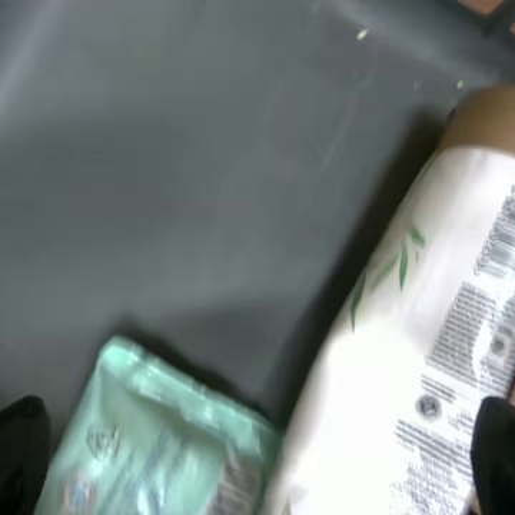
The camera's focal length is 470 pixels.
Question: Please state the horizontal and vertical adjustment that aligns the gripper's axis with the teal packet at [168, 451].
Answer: 2.8 cm left / 5.5 cm down

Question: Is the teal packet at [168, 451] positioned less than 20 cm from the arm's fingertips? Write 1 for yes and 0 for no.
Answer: 1

